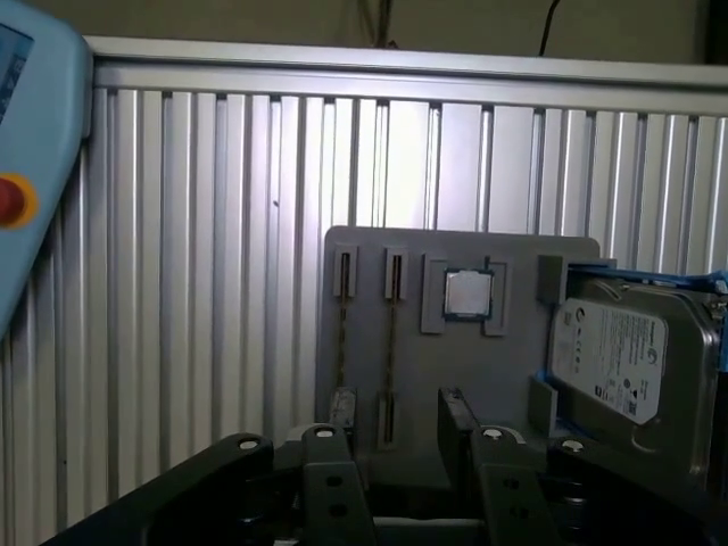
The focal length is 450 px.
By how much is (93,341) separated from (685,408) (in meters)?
0.379

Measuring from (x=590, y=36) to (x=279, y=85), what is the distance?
1.047m

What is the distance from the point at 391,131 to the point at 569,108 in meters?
0.135

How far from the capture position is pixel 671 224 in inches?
13.53

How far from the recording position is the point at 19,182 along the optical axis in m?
0.297

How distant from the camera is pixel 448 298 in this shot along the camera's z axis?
324 millimetres

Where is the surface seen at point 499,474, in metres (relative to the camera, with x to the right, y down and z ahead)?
(0.028, 0.041, 0.094)

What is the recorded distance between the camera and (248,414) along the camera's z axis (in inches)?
13.62

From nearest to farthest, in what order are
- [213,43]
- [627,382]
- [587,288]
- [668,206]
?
[627,382] → [587,288] → [213,43] → [668,206]

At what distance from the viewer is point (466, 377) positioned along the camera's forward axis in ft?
1.113

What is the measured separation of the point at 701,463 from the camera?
198mm

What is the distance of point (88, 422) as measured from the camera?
1.139ft

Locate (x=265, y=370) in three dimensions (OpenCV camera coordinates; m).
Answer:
(-0.076, 0.071, 0.344)

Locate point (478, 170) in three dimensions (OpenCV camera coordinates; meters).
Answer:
(0.085, -0.081, 0.337)

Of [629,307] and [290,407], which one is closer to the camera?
[629,307]

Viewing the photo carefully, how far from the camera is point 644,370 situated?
23.2cm

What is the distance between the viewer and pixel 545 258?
0.324m

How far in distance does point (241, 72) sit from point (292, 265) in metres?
0.147

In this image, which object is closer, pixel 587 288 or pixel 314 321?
pixel 587 288

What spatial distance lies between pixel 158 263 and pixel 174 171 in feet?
0.229

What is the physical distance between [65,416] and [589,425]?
0.381m

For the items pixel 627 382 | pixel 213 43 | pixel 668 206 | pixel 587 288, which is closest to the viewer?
pixel 627 382

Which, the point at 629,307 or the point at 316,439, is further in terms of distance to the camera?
the point at 629,307
